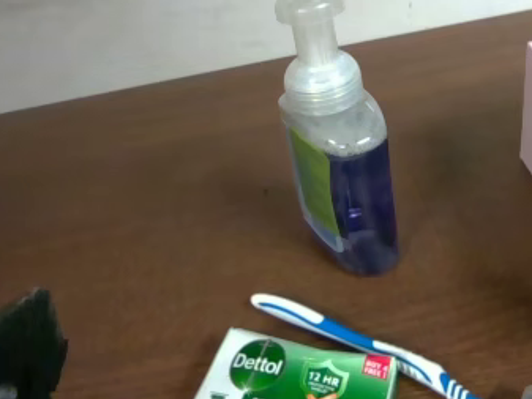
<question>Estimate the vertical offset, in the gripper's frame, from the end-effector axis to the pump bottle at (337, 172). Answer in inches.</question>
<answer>2.6 down</answer>
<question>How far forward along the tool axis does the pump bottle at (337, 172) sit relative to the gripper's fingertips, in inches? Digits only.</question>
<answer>6.5</answer>
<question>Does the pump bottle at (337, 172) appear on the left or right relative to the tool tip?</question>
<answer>right</answer>
